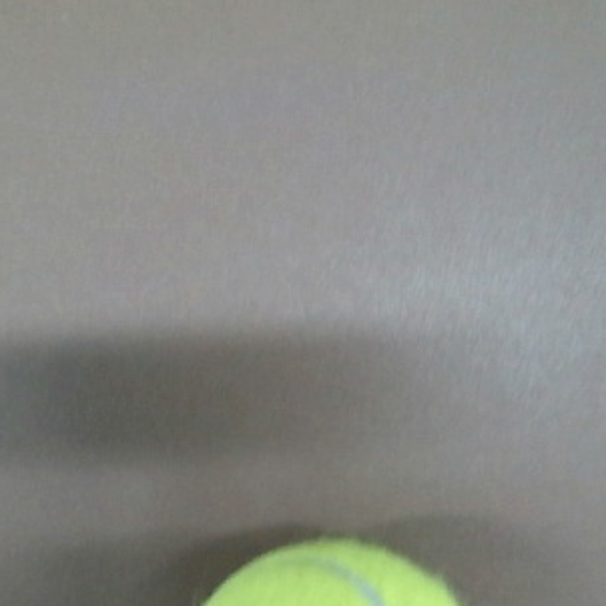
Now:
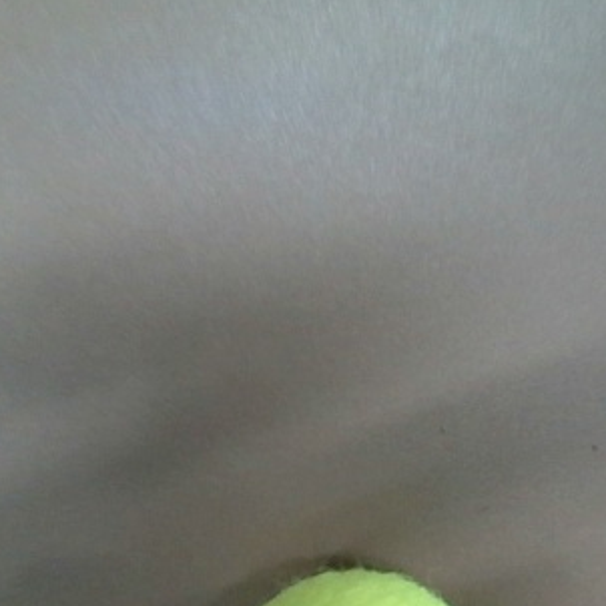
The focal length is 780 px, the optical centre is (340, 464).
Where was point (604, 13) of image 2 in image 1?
out of view
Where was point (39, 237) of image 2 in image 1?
out of view
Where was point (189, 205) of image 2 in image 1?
out of view
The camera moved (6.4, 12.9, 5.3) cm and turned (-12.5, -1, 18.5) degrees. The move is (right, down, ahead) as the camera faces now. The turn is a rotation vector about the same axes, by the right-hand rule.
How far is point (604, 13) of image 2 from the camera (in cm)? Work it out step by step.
Same point in image 1: out of view, so can't triangulate
Estimated depth ≈ 17.1 cm
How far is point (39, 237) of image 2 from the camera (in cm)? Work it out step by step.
Same point in image 1: out of view, so can't triangulate
Estimated depth ≈ 18.0 cm
